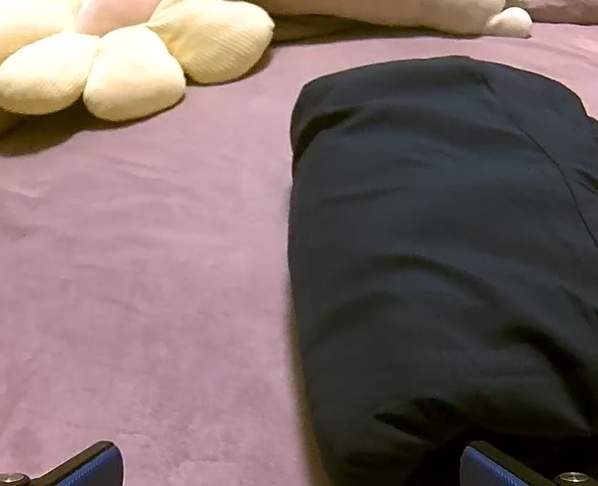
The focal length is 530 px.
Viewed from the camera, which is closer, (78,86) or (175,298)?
(175,298)

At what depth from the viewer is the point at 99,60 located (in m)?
0.683

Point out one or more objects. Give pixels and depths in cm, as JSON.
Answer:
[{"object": "dark navy garment", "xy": [492, 268], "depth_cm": 22.3}]

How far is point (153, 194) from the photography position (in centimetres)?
51.8

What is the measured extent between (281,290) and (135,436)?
14.8cm

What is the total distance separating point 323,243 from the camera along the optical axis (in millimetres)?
286

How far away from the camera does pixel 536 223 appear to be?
0.786 ft

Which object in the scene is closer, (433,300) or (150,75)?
(433,300)

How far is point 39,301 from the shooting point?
0.413 meters

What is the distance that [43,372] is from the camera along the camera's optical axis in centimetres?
35.0

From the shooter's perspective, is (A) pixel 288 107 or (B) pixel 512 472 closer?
(B) pixel 512 472

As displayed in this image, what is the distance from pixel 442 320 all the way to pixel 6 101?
66.2 centimetres

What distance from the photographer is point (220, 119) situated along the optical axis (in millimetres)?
637

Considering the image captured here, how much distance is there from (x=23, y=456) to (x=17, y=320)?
141 millimetres

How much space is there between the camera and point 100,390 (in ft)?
1.090

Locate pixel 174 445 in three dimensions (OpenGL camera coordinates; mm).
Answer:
(-75, -119, -293)

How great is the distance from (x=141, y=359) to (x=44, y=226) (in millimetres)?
239

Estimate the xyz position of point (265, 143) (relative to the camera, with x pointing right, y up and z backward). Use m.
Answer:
(-0.036, 0.109, -0.572)
